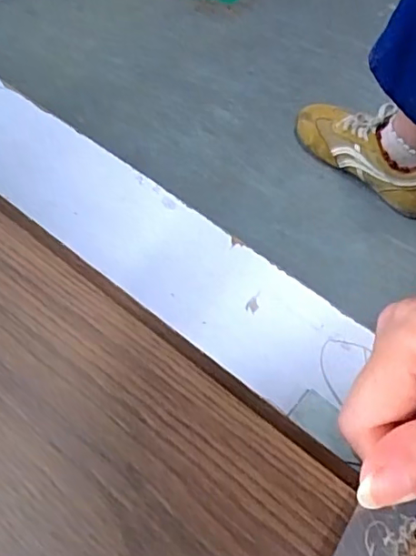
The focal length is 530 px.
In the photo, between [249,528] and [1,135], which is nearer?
[249,528]

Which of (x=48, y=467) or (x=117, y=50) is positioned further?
(x=117, y=50)

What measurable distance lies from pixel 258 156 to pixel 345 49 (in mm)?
289

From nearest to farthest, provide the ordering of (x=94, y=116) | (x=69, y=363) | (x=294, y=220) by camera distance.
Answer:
1. (x=69, y=363)
2. (x=294, y=220)
3. (x=94, y=116)

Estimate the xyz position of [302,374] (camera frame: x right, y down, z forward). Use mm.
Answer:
(77, 78, 440)

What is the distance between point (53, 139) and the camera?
23.06 inches

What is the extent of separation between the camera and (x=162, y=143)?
803 millimetres

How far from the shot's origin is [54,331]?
19.7 centimetres

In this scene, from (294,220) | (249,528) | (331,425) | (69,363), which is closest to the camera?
(249,528)

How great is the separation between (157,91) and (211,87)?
8.8 cm

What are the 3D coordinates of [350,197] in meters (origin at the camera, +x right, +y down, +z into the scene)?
(0.199, -0.113, 0.733)

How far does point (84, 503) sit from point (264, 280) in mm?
336

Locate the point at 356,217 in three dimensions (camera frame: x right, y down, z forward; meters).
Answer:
(0.203, -0.082, 0.718)

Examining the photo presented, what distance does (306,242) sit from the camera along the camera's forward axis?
27.62 inches

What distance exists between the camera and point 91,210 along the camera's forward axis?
1.760 ft

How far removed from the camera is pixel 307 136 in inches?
30.44

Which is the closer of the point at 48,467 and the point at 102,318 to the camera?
the point at 48,467

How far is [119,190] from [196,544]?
1.413 feet

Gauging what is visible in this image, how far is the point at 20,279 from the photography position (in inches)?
8.19

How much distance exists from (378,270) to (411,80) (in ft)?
0.77

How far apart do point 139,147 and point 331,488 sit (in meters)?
0.69

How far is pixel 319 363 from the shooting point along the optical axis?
17.56 inches

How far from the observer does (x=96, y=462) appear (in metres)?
0.17
